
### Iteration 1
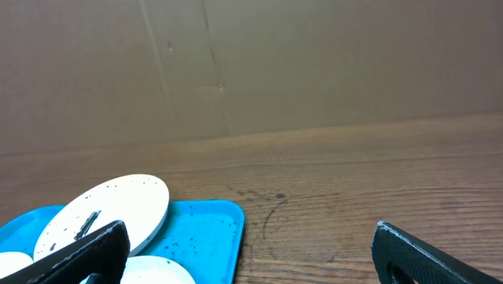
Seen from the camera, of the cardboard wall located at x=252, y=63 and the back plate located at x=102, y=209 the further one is the cardboard wall.
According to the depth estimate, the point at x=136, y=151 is 67 cm from the camera.
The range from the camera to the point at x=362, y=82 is 55 cm.

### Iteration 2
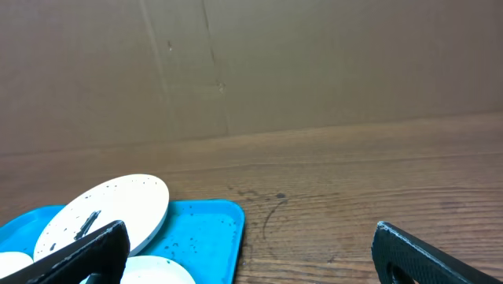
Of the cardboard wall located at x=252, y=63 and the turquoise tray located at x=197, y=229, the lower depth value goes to the turquoise tray.
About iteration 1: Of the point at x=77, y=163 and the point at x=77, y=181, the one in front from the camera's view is the point at x=77, y=181.

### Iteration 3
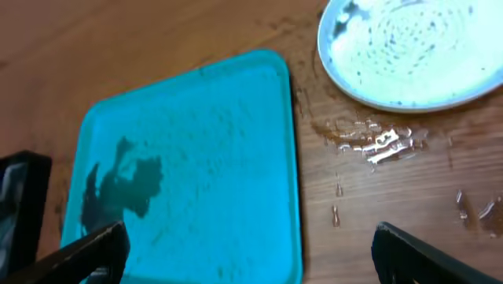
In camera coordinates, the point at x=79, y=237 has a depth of 42 cm.
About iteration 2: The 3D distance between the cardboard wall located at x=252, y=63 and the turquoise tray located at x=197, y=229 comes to 37 cm.
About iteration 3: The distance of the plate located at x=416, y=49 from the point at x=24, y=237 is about 68 cm.
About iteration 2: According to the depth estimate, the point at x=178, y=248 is 33 cm from the camera.
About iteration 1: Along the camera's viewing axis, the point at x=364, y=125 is 59 cm out.
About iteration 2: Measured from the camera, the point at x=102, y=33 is 58 cm away.
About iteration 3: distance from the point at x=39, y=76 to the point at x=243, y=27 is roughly 62 cm
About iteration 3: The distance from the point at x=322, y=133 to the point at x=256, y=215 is 12 cm.
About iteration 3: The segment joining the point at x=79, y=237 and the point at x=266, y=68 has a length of 41 cm.
